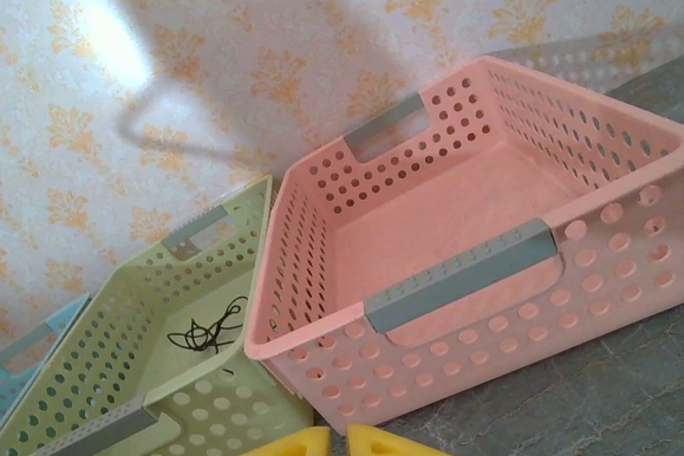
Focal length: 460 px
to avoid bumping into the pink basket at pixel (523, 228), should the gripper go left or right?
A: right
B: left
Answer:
B
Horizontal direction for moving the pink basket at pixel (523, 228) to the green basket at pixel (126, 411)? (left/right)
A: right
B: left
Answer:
B
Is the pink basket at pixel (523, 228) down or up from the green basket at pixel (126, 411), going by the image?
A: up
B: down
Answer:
A
